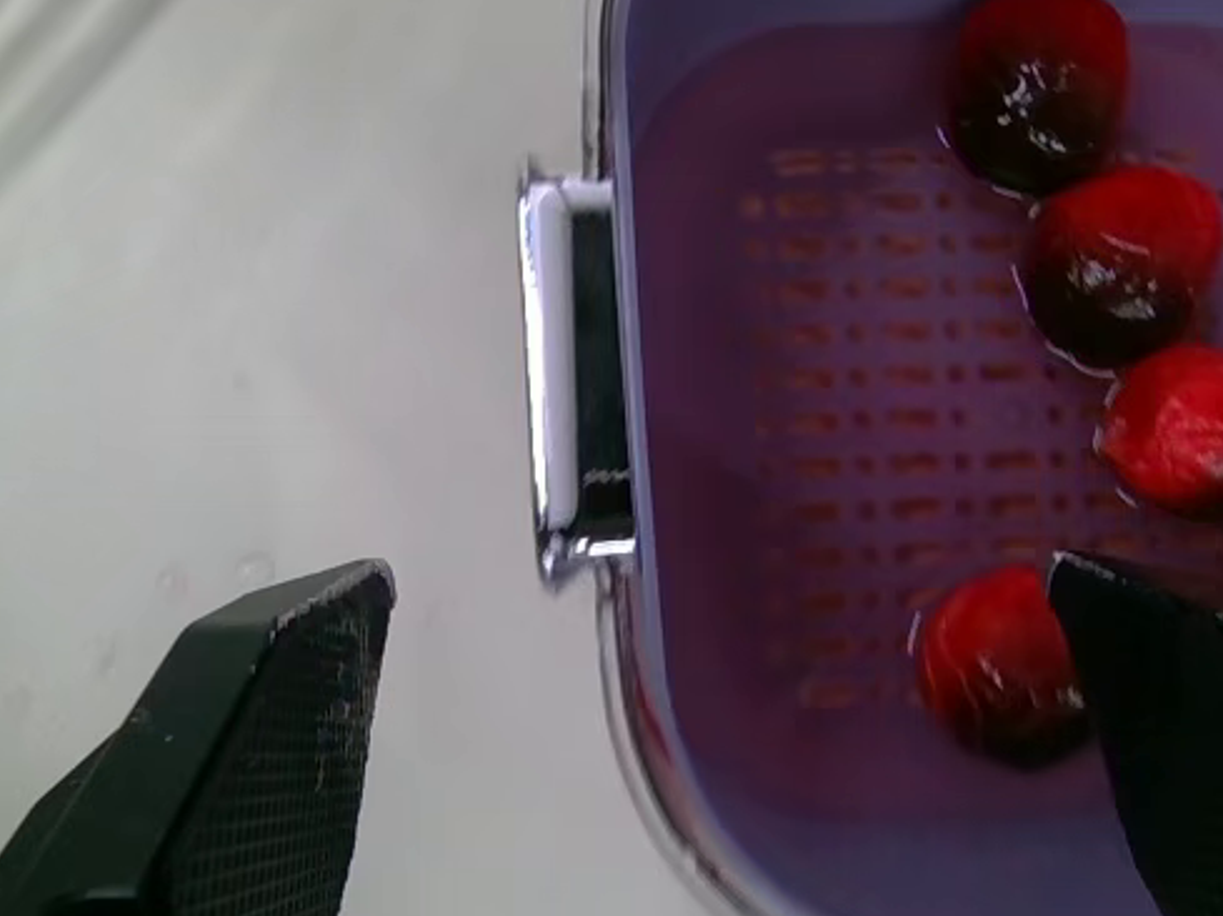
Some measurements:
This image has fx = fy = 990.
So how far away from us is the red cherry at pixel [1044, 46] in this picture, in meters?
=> 0.153 m
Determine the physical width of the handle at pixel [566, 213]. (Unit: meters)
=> 0.011 m
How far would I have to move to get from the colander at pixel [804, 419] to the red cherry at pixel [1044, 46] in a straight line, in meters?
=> 0.070 m
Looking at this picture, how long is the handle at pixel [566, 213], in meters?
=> 0.045 m
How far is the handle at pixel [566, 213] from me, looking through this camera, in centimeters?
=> 11.5 cm
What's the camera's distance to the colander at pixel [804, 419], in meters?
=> 0.176 m
